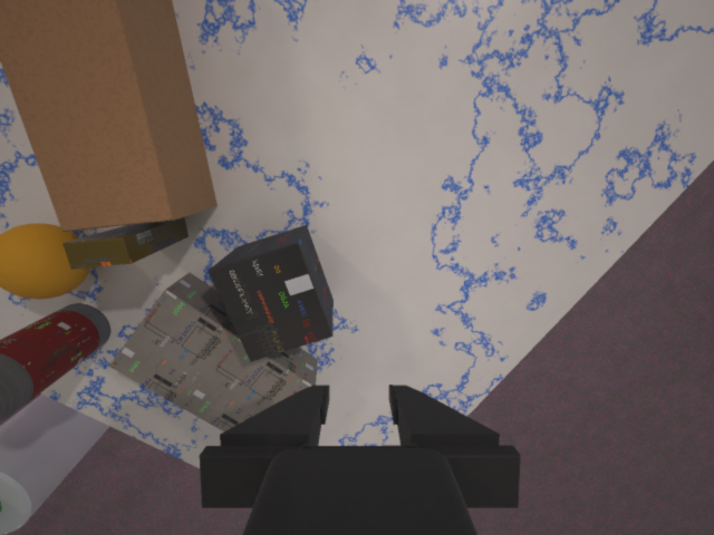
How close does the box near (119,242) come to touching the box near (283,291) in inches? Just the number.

1.6

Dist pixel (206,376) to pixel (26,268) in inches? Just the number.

5.6

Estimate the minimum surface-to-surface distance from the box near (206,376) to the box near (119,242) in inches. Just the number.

1.2

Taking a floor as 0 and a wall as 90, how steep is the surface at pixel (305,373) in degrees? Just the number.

89

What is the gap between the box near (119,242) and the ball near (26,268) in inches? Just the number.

1.4

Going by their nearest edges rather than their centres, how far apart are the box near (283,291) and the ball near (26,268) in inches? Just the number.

4.3

